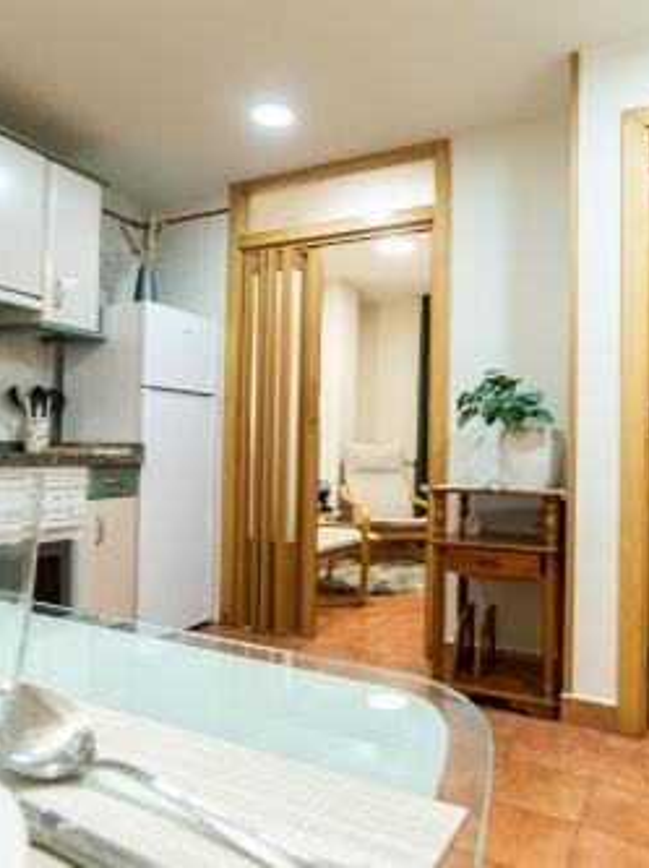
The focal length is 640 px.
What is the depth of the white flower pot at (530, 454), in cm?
246.5
